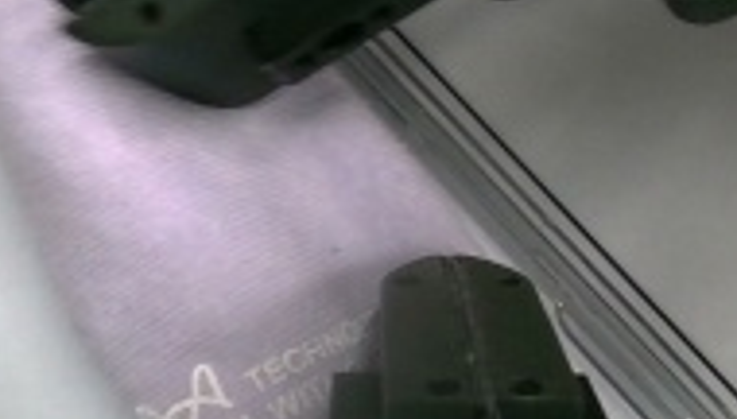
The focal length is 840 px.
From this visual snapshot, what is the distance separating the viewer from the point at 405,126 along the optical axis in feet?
0.470

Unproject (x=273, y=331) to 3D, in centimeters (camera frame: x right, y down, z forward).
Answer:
(-1.0, 1.3, 9.0)

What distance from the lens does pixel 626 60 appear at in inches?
6.50

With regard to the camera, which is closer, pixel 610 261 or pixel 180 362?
pixel 180 362

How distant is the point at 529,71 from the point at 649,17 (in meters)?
0.033

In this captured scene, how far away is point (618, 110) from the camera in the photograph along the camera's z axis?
0.161m

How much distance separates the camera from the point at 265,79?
0.311 feet

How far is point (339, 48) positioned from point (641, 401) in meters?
0.082

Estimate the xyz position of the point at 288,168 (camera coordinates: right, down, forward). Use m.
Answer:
(-0.009, -0.005, 0.097)

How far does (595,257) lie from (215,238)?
7.8cm

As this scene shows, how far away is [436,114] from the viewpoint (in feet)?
0.478

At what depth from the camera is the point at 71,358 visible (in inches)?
4.48

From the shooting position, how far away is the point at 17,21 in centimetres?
9.7

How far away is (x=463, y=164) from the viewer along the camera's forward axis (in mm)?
145

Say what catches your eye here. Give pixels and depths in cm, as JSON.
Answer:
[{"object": "lilac cloth", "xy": [188, 277], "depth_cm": 8.9}]

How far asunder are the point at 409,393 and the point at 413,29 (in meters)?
0.096

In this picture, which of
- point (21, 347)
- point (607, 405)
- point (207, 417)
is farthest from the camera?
point (607, 405)

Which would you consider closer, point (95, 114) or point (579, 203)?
point (95, 114)
